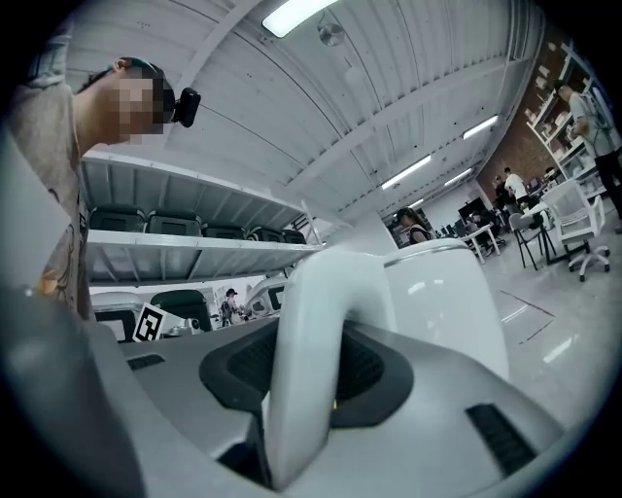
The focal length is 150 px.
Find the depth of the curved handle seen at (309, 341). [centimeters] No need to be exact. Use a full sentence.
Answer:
The curved handle seen at (309, 341) has a depth from the camera of 7 cm.
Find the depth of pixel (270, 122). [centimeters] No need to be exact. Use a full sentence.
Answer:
Pixel (270, 122) has a depth from the camera of 138 cm.
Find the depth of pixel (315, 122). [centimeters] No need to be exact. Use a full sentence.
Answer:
Pixel (315, 122) has a depth from the camera of 157 cm.
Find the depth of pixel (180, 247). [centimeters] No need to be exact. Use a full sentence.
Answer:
Pixel (180, 247) has a depth from the camera of 50 cm.
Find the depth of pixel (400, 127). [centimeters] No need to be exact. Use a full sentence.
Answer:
Pixel (400, 127) has a depth from the camera of 186 cm.
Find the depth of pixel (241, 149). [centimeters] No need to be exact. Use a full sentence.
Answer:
Pixel (241, 149) has a depth from the camera of 157 cm.
